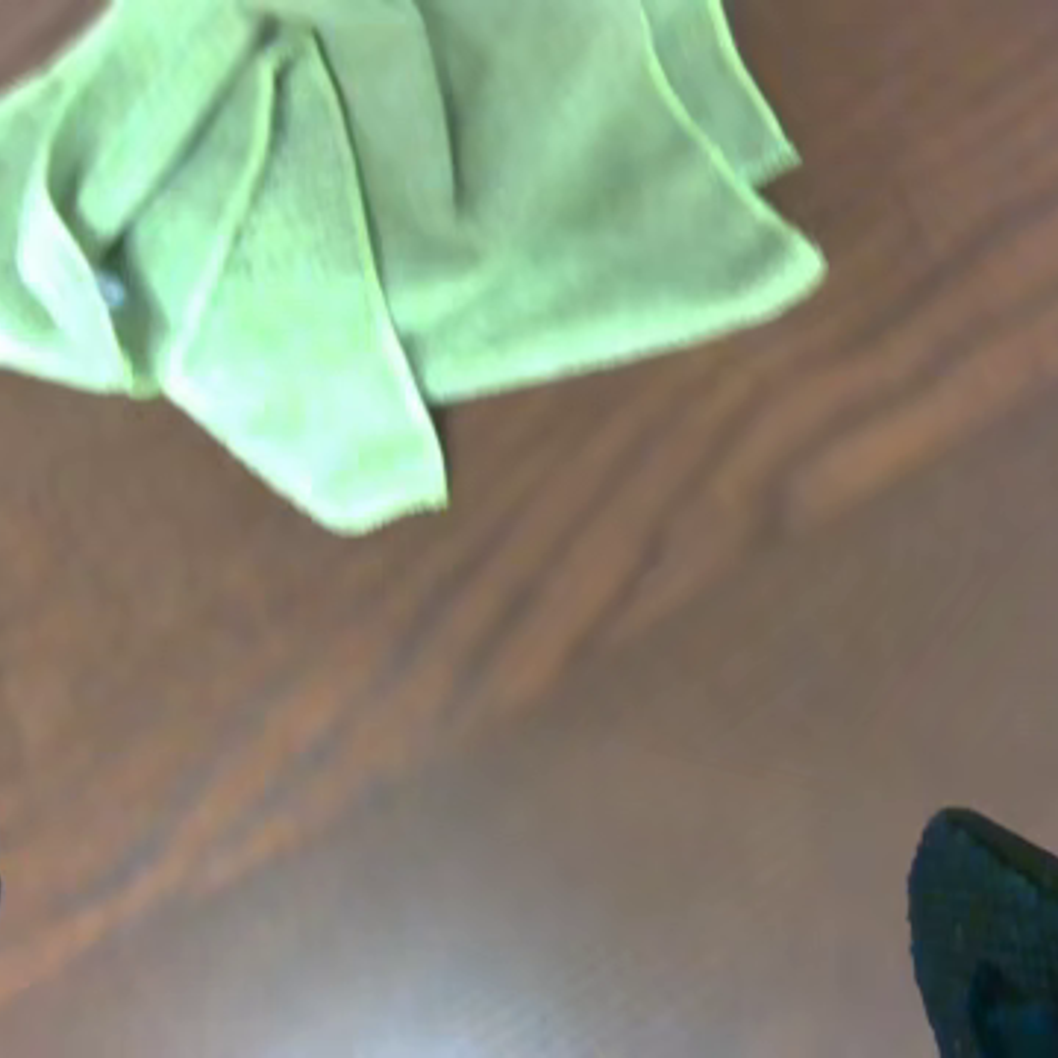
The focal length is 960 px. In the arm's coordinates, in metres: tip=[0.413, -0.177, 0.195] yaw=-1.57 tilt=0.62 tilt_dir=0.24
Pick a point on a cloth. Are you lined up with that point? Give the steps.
Cloth: pixel (318, 216)
Going straight down, the gripper lands at: (556, 750)
Offset right in the picture: about -0.071 m
Offset up in the picture: about 0.166 m
Picture right, in the arm's axes = (cos(yaw), sin(yaw)) = (cos(-1.57), sin(-1.57)) = (0.001, -1.000)
Picture up, in the arm's axes = (-sin(yaw), cos(yaw)) = (1.000, 0.001)
Move = offset right * picture right + offset up * picture up = -0.071 * (0.001, -1.000) + 0.166 * (1.000, 0.001) = (0.166, 0.071) m
New position = tip + move = (0.413, -0.177) + (0.166, 0.071) = (0.579, -0.106) m
Length of the move = sqrt(0.166^2 + 0.071^2) = 0.181 m
Lined up (within 0.02 m)? 0.181 >= 0.02, so no
